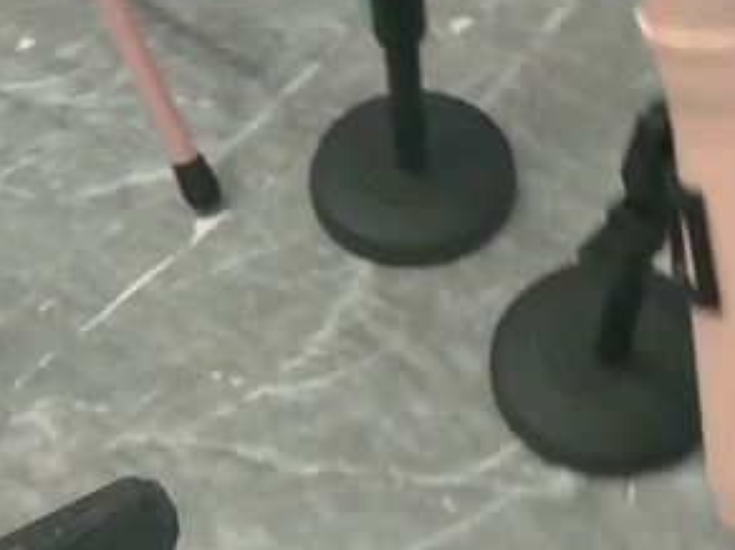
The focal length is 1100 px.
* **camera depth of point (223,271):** 58.1 cm.
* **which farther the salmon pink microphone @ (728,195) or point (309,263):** Point (309,263).
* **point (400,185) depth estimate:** 58.0 cm.
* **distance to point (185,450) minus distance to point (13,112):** -12.7 cm.
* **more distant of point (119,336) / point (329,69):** Point (329,69).
